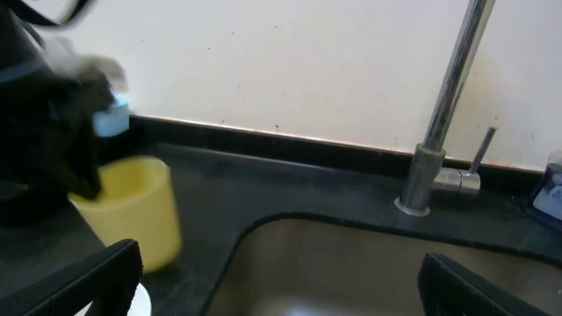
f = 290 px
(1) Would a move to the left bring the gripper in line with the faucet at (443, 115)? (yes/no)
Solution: no
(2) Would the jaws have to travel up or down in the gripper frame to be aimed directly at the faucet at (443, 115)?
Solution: down
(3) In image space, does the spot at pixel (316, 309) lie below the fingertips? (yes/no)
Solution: yes
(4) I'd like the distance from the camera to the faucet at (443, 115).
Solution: 361 millimeters
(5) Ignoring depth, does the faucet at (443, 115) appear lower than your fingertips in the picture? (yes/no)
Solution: no
